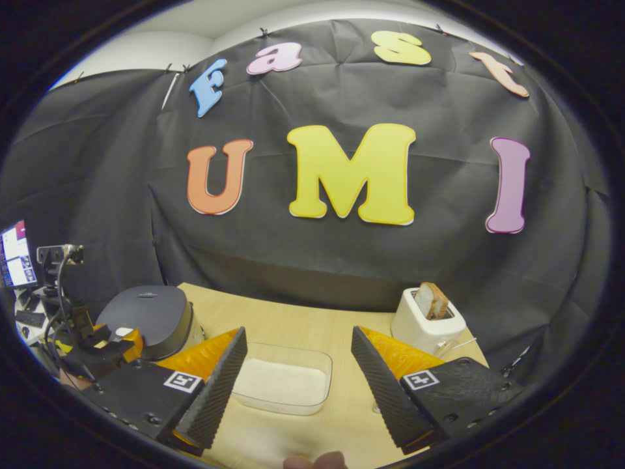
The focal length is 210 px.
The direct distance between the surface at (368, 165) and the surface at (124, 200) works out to 1097 mm.
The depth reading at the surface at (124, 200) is 704 mm.
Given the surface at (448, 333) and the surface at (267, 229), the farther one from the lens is the surface at (267, 229).
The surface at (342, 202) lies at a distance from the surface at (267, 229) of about 256 mm.
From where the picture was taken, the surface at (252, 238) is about 669 mm away.
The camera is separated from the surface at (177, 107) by 658 mm.
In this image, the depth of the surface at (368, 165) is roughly 530 mm.
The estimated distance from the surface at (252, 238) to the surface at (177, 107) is 846 mm.
